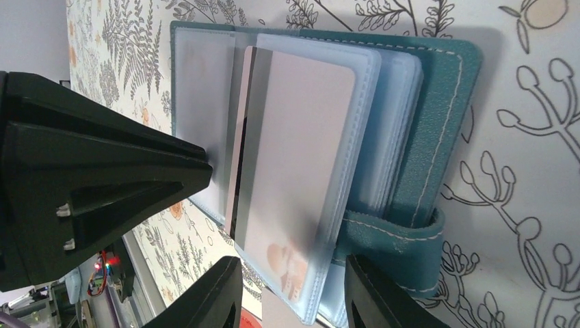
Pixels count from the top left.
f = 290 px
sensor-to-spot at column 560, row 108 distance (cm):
6.1
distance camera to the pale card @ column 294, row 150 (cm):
9.8
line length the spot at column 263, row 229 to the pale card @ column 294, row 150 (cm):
3.8
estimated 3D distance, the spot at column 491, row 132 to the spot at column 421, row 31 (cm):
3.2
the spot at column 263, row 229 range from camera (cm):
11.7
